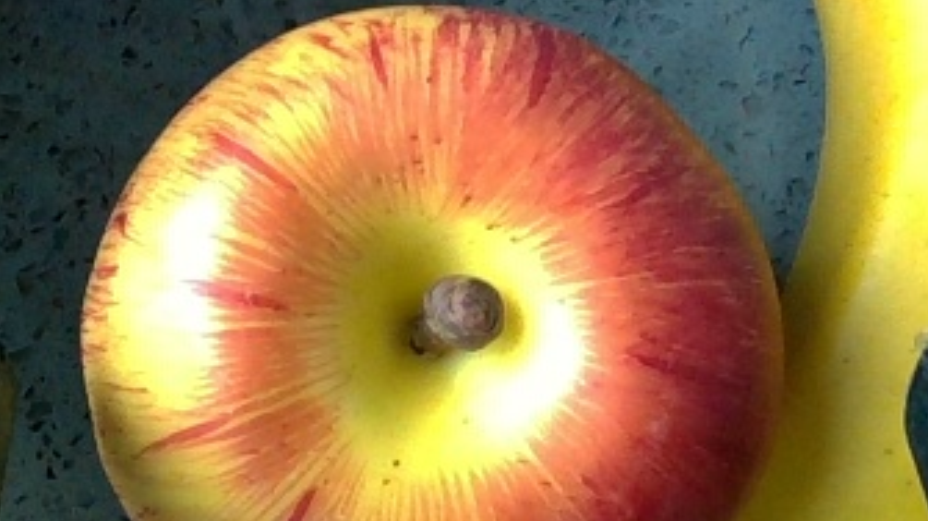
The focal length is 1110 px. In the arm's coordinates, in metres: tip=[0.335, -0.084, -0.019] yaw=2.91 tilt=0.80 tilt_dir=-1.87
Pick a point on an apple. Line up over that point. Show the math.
Apple: pixel (430, 345)
Where the gripper would land: (444, 373)
Gap right in the image ≈ 0.000 m
Gap up in the image ≈ 0.002 m
Image right, in the arm's axes = (cos(yaw), sin(yaw)) = (cos(2.91), sin(2.91)) = (-0.973, 0.230)
Image up, in the arm's axes = (-sin(yaw), cos(yaw)) = (-0.230, -0.973)
Move = gap right · image right + gap up · image up = 0.000 · (-0.973, 0.230) + 0.002 · (-0.230, -0.973) = (0.000, -0.002) m
New position = tip + move = (0.335, -0.084) + (0.000, -0.002) = (0.335, -0.086) m
Length of the move = √(0.000² + (-0.002)²) = 0.002 m
Lined up before moving (within 0.02 m)? 0.002 < 0.02, so yes
